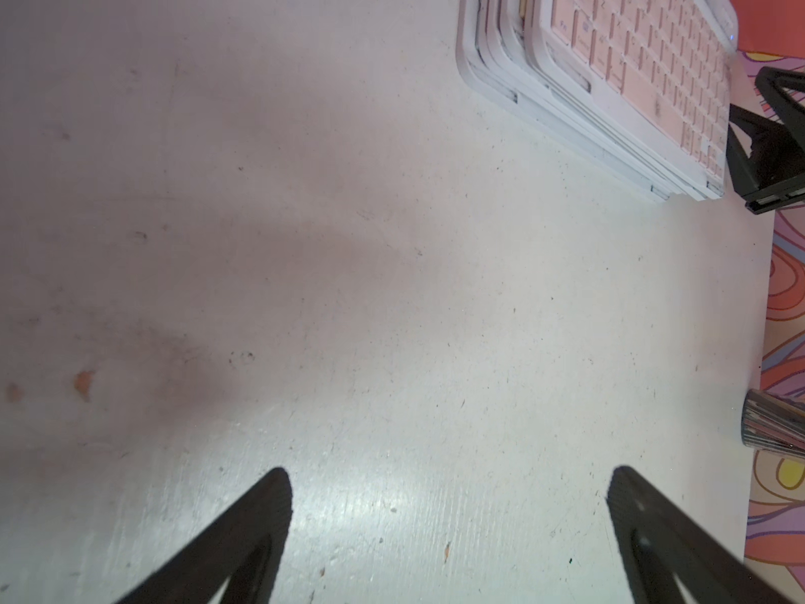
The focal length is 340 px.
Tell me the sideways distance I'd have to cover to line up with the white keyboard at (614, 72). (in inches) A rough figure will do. 4 in right to line up with the white keyboard.
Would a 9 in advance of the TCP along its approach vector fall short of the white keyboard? Nope
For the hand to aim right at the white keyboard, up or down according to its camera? Move up in the image.
